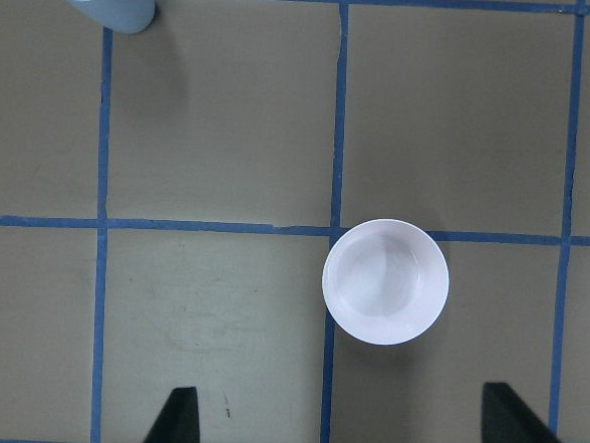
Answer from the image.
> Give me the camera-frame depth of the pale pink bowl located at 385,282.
about 472 millimeters
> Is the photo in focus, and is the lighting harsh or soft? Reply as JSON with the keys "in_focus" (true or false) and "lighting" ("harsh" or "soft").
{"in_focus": true, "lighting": "soft"}
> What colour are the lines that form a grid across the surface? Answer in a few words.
Dark blue
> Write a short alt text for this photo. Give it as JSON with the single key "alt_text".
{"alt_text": "Overhead view of a round, pale dish on a tiled-looking surface, with dark gripper tips at the bottom edge"}
